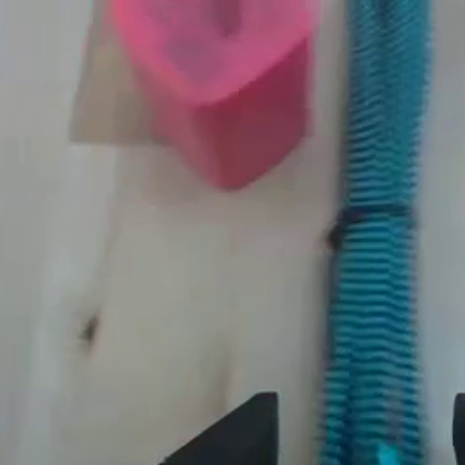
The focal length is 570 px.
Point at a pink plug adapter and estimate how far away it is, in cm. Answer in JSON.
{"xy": [216, 48], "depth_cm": 10.9}
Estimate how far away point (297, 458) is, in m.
0.127
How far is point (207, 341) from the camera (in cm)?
13.4
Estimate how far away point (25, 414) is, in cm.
12.9
